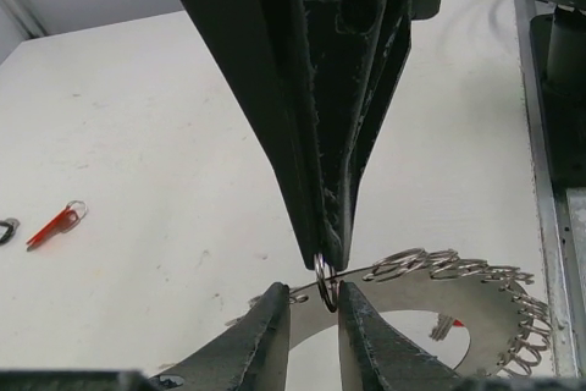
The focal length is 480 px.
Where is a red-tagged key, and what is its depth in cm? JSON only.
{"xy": [64, 222], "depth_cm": 43.0}
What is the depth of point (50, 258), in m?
0.408
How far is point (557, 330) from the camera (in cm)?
26.6
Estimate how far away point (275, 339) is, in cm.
10.6
